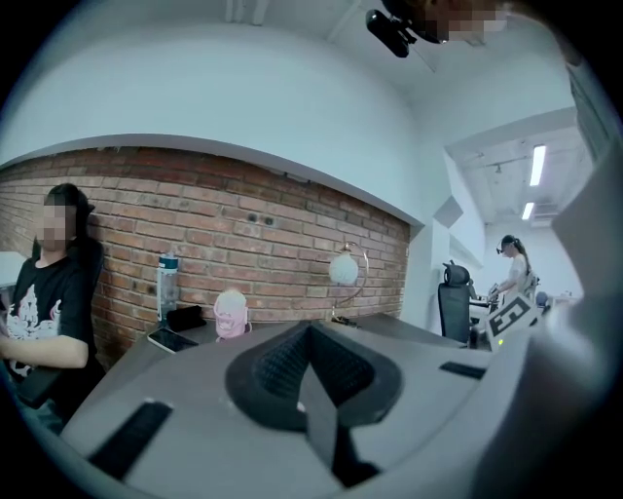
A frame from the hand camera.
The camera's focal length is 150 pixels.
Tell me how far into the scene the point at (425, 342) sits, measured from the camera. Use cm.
That's 49.2 centimetres.
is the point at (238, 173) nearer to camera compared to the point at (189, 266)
No.
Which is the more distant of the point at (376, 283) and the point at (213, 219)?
The point at (376, 283) sits farther back.
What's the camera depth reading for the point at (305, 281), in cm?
Roughly 67.5 centimetres from the viewpoint.
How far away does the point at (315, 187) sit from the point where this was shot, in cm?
It's roughly 70.5 centimetres from the lens.
